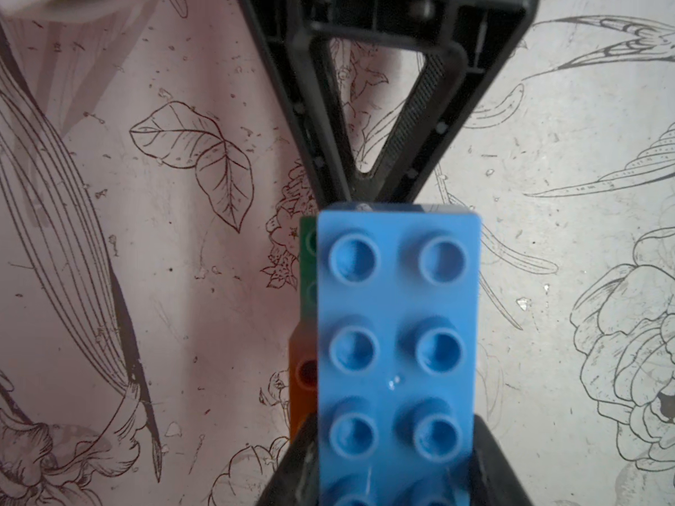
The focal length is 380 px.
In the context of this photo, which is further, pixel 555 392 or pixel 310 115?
pixel 555 392

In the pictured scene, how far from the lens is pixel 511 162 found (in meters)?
0.179

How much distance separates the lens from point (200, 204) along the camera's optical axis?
0.195 metres

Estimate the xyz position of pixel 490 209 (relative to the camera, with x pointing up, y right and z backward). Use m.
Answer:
(0.021, 0.078, -0.183)

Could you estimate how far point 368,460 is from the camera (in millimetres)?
83

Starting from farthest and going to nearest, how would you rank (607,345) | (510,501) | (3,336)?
1. (3,336)
2. (607,345)
3. (510,501)

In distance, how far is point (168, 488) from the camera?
0.694ft

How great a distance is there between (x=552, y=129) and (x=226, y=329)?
189mm

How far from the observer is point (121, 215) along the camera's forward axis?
19.9cm

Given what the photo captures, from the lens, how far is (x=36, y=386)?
21.1cm

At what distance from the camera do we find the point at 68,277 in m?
0.205

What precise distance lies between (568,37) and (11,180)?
27.9cm

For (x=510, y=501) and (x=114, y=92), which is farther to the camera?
(x=114, y=92)

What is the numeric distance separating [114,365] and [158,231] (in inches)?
2.53

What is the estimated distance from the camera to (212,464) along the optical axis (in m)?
0.208

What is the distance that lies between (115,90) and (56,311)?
0.102m

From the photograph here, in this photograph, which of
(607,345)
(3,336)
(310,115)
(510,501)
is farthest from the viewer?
(3,336)

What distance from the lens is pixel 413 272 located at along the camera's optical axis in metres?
0.076

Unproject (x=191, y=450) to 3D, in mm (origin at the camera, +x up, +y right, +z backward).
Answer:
(-90, -69, -209)

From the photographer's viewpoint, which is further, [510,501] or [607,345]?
[607,345]

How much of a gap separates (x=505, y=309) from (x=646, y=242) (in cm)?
8.2

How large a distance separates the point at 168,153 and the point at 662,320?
0.265 metres

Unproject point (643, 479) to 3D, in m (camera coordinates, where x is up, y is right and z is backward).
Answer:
(-0.115, 0.166, -0.190)
